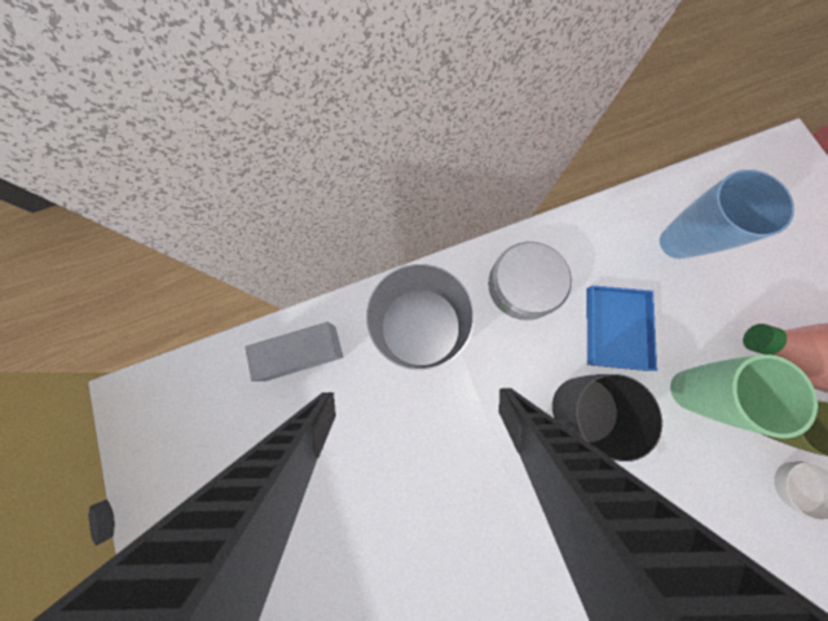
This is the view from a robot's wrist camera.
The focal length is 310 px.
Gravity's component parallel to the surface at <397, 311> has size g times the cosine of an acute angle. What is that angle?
89°.

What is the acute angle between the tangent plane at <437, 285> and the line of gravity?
5°.

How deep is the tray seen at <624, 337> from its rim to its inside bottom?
1.1 centimetres.

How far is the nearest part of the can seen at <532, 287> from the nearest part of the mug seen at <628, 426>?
7.1 centimetres.

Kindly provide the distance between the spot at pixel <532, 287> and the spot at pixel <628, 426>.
16.8 centimetres.

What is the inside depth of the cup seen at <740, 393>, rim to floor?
8.0 centimetres.

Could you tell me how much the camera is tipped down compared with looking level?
78°.

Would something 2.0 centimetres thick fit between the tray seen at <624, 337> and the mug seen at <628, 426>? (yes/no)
No.

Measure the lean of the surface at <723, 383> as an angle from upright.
3°.

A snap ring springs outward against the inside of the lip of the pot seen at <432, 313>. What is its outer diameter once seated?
9.8 centimetres.

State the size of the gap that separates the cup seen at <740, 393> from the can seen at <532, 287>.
13.8 centimetres.

